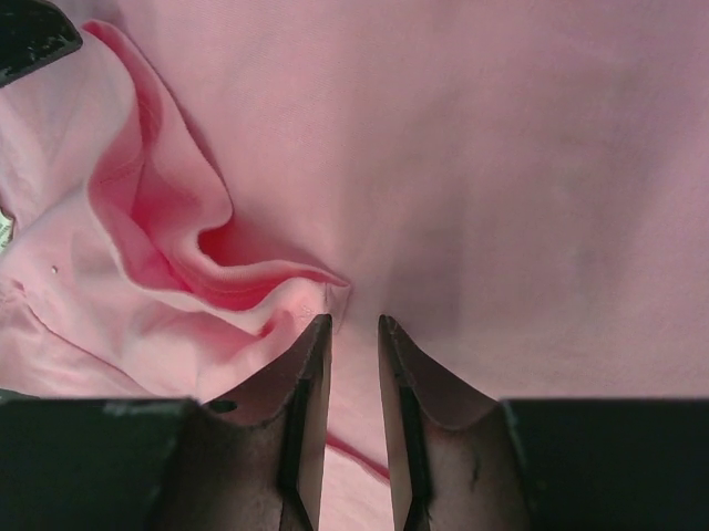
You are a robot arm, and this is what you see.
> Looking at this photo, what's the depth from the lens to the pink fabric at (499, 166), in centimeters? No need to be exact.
12 centimeters.
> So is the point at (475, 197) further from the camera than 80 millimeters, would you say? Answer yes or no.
Yes.
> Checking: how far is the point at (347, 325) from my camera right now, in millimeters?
157 millimeters.
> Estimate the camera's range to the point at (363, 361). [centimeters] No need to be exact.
16 centimeters.
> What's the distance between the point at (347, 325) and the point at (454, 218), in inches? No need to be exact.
2 inches.
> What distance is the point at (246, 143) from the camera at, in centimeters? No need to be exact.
15 centimeters.
